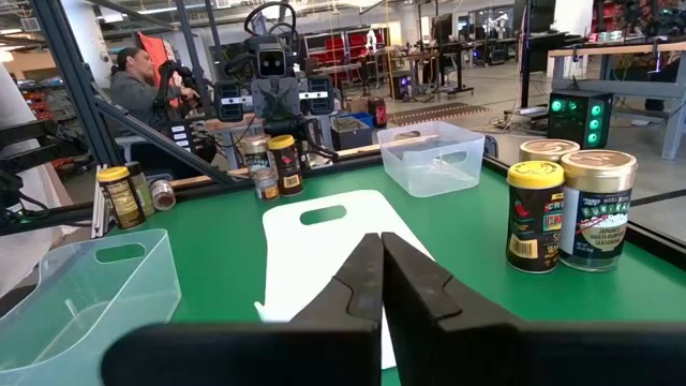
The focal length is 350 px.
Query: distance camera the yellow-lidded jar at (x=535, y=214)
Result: 13.3 inches.
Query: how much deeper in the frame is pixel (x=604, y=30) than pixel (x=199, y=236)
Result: 96.3 inches.
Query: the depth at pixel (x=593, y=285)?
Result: 13.0 inches.
